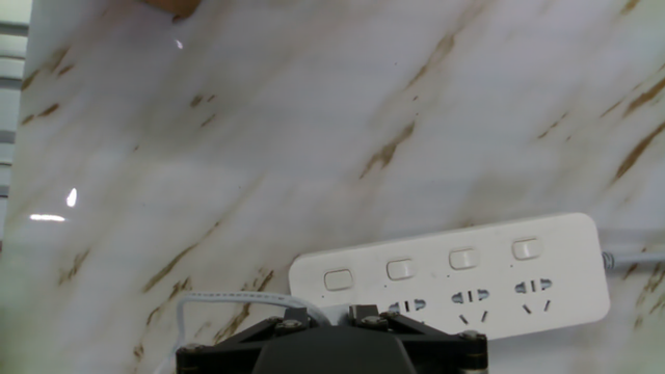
> what is distance of pixel (555, 355) to the camera
Report lengths in cm. A rough figure will do. Just the number.
34
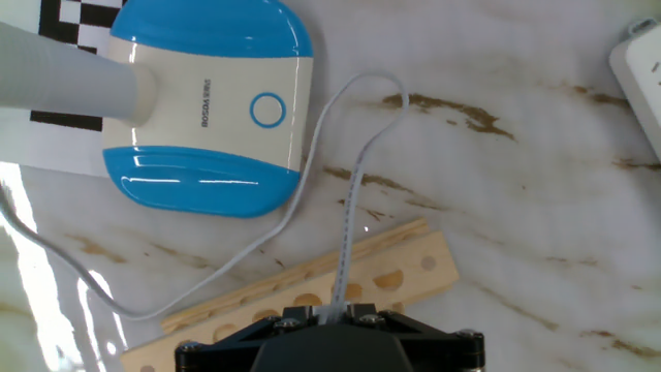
> what is distance of pixel (543, 230) to the camera
Report lengths in cm. A rough figure will do. Just the number.
37
